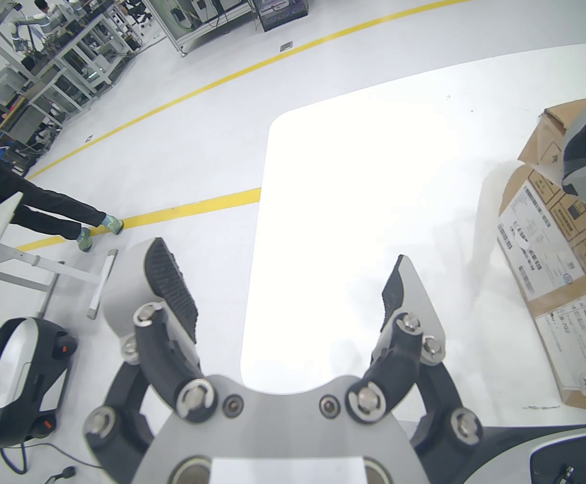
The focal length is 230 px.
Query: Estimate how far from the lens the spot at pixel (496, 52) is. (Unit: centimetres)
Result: I'd estimate 122.4 centimetres.
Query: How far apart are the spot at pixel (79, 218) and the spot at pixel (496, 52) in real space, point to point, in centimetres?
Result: Around 286.6 centimetres, point to point.
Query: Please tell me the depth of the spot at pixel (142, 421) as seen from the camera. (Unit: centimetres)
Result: 6.9 centimetres.
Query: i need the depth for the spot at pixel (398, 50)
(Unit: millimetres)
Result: Looks like 1469 millimetres.
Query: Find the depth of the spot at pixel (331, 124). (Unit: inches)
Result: The depth is 18.8 inches.
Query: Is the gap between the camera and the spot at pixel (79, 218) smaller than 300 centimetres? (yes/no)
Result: Yes.
